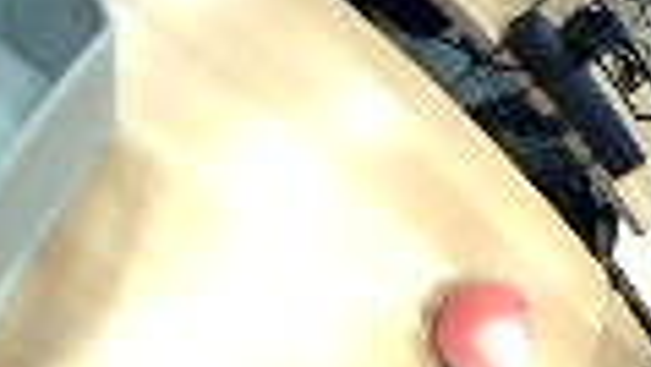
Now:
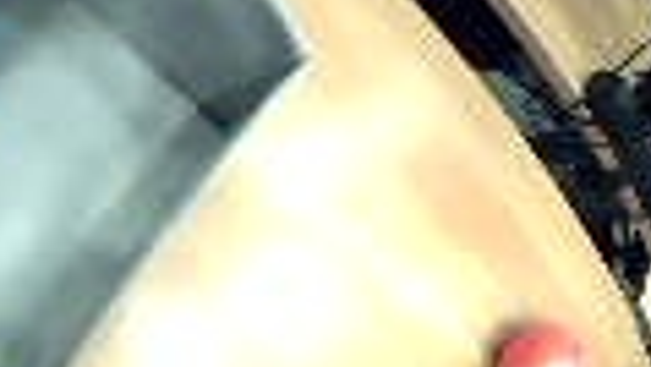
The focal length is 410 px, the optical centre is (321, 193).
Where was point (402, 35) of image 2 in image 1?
[297, 7]
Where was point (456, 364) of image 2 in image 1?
[395, 335]
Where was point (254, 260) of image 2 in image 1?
[152, 244]
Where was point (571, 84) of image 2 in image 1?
[488, 32]
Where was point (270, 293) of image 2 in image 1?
[173, 276]
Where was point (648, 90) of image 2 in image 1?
[575, 26]
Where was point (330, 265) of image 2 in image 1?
[235, 243]
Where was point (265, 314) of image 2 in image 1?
[170, 298]
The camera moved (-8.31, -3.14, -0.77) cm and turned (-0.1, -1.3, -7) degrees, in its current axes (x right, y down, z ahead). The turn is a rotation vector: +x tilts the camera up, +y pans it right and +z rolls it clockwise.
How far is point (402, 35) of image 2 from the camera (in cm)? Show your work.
In image 1: (297, 7)
Lens distortion: too large to triangulate
Depth ≈ 44.2 cm
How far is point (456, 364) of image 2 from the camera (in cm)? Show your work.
In image 1: (395, 335)
Lens distortion: too large to triangulate
Depth ≈ 43.1 cm
